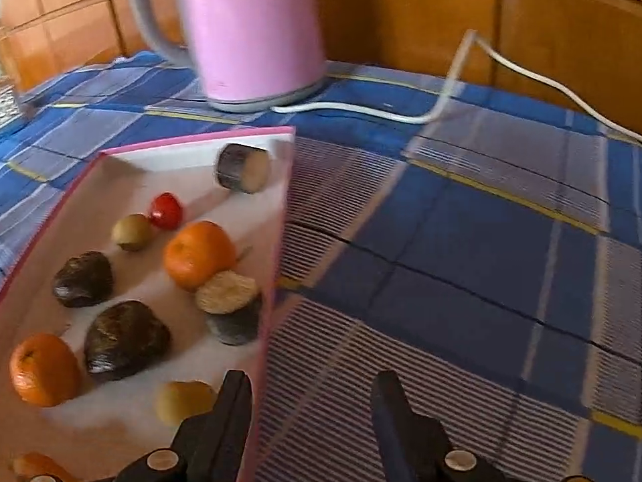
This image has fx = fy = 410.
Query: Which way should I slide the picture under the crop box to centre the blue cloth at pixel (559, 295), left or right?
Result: left
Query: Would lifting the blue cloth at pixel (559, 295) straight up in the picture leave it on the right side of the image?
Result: yes
